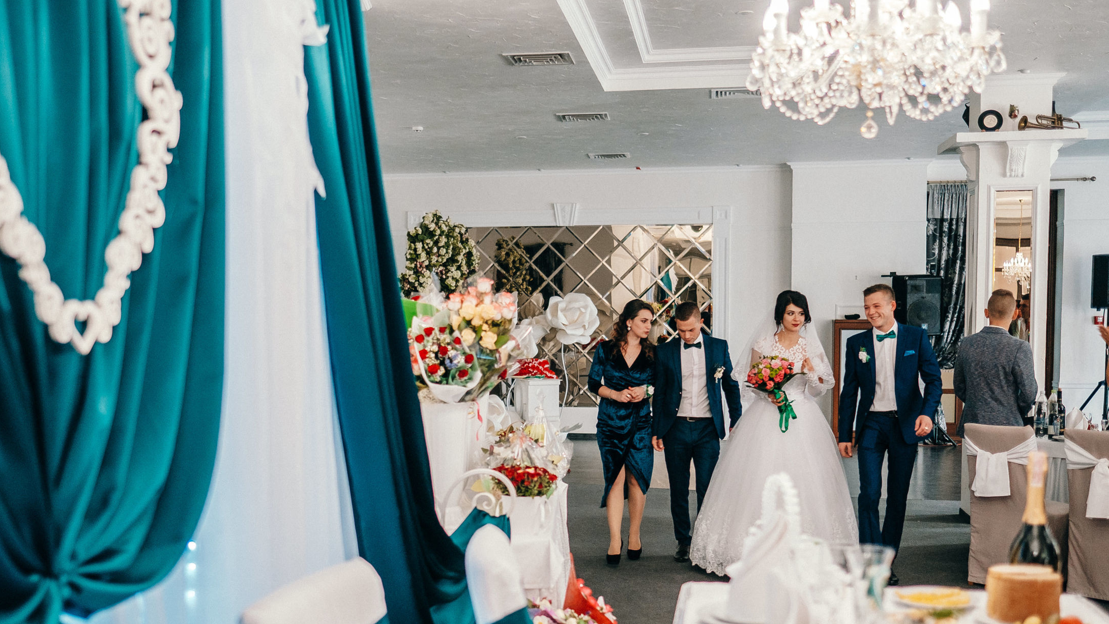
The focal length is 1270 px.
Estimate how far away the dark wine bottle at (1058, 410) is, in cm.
815.0
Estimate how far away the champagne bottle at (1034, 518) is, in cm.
233.0
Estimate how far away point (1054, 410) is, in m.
8.505
